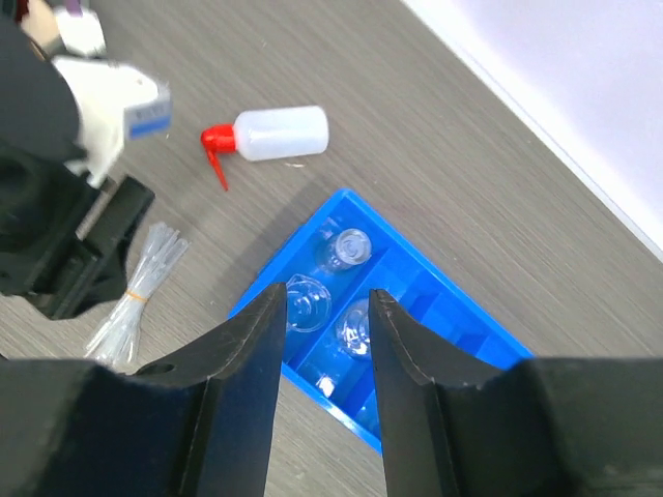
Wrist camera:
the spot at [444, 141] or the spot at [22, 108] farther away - The spot at [444, 141].
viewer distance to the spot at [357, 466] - 48 centimeters.
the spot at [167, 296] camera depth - 46 centimeters.
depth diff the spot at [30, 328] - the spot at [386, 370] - 32 centimeters.
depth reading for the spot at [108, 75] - 23 centimeters.
